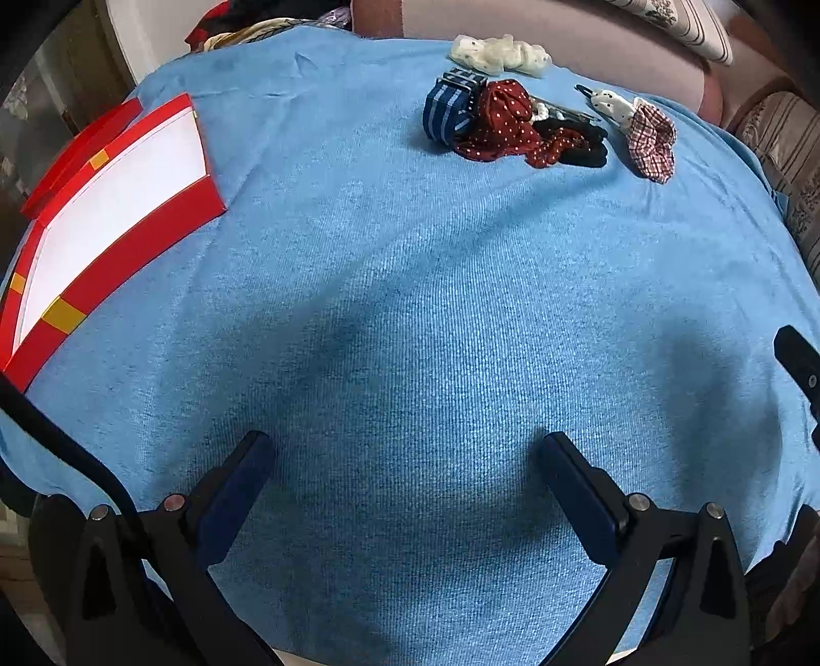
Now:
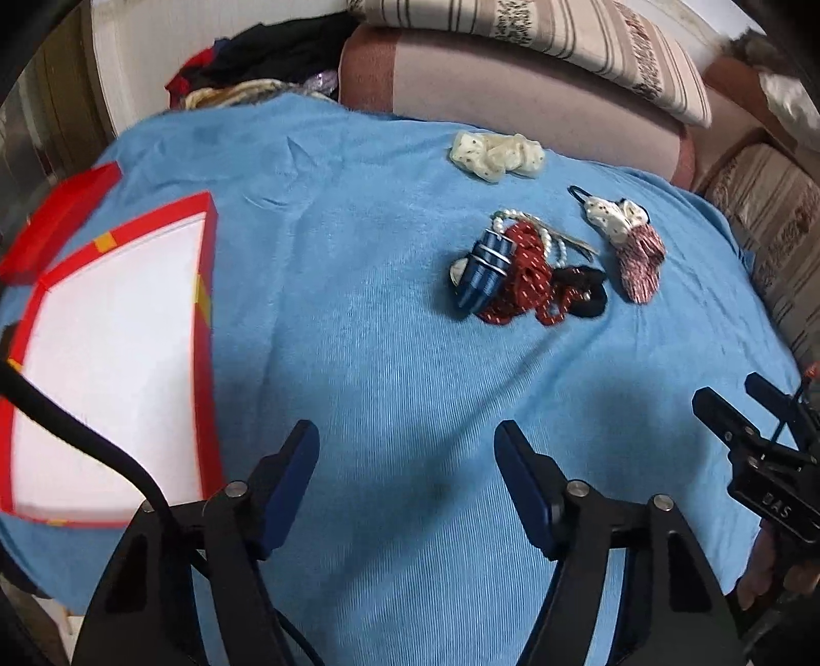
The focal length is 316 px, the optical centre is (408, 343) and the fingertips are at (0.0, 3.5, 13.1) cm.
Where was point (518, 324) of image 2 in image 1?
[503, 163]
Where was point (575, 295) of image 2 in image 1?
[569, 143]
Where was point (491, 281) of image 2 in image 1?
[456, 96]
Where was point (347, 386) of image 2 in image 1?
[306, 199]
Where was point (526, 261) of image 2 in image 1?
[498, 88]
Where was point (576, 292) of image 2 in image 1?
[570, 141]
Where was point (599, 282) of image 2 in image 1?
[598, 137]
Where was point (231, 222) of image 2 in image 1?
[236, 113]
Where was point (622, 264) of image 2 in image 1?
[629, 137]
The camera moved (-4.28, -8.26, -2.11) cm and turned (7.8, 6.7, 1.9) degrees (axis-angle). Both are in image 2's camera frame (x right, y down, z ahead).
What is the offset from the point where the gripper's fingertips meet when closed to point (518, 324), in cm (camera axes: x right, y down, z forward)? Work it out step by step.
Match in image 1: (503, 163)
Lens distortion: too large to triangulate
Estimated depth ≈ 22.0 cm
Right of the camera ≈ 8.0 cm
Down from the camera ≈ -1.4 cm
From the fingertips = (right, down, depth) - fingertips = (8.0, -1.4, 22.0) - (0.0, 3.5, 13.1) = (8.0, -4.9, 8.9) cm
Between the fingers? no
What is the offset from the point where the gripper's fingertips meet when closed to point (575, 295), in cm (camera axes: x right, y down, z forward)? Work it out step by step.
Match in image 1: (569, 143)
Lens distortion: too large to triangulate
Estimated depth ≈ 22.4 cm
Right of the camera ≈ 13.3 cm
Down from the camera ≈ -3.8 cm
From the fingertips = (right, down, depth) - fingertips = (13.3, -3.8, 22.4) - (0.0, 3.5, 13.1) = (13.3, -7.3, 9.3) cm
Between the fingers? no
